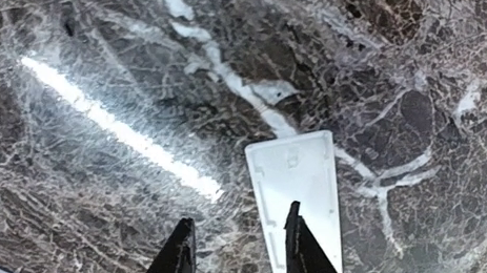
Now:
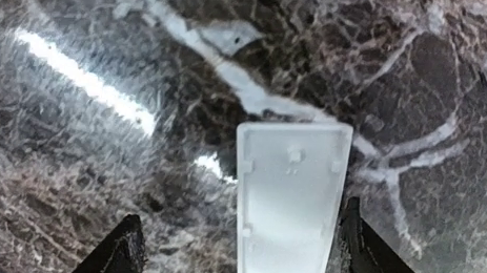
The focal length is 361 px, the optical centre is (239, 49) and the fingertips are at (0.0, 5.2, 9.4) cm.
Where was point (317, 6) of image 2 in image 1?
[337, 72]
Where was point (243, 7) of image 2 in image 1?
[285, 71]
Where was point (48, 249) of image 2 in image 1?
[91, 257]
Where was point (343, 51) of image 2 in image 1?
[353, 103]
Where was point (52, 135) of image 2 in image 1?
[115, 162]
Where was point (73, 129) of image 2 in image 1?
[136, 157]
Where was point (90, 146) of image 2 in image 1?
[150, 170]
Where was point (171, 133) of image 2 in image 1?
[221, 161]
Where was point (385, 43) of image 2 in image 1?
[383, 98]
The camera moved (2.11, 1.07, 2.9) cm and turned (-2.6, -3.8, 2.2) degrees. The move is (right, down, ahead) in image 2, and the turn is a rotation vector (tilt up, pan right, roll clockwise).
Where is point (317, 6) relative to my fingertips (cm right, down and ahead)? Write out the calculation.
In image 1: (337, 72)
Lens distortion: small
With the camera's turn undone = (337, 72) rotated by (2.6, 3.8, -2.2) degrees = (364, 52)
Parallax in x = 364 - 317 = 47 px
Pixels from centre = 364 - 239 = 125 px
Depth = (focal length * move right - pixels from centre * move ahead) / parallax = (361 * 2.11 - 125 * 2.9) / 47 = (761.71 - 362.5) / 47 = 399.21 / 47 = 8.5 cm
Right of the camera = (x - centre x) * depth / focal length = (317 - 239) * 8.5 / 361 = 1.8 cm
Down from the camera = (y - centre y) * depth / focal length = (6 - 49) * 8.5 / 361 = -1.0 cm
From the fingertips = (right, down, depth) - fingertips = (1.8, -1.0, 8.5) - (0.0, 5.2, 9.4) = (1.8, -6.2, -0.9) cm
Between the fingers? no
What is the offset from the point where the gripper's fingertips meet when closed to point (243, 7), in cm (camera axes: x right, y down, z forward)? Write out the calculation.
In image 1: (285, 71)
Lens distortion: small
With the camera's turn undone = (285, 71) rotated by (2.6, 3.8, -2.2) degrees = (310, 52)
Parallax in x = 310 - 243 = 67 px
Pixels from centre = 310 - 239 = 71 px
Depth = (focal length * move right - pixels from centre * move ahead) / parallax = (361 * 2.11 - 71 * 2.9) / 67 = (761.71 - 205.9) / 67 = 555.81 / 67 = 8.3 cm
Right of the camera = (x - centre x) * depth / focal length = (243 - 239) * 8.3 / 361 = 0.1 cm
Down from the camera = (y - centre y) * depth / focal length = (7 - 49) * 8.3 / 361 = -1.0 cm
From the fingertips = (right, down, depth) - fingertips = (0.1, -1.0, 8.3) - (0.0, 5.2, 9.4) = (0.1, -6.2, -1.1) cm
Between the fingers? no
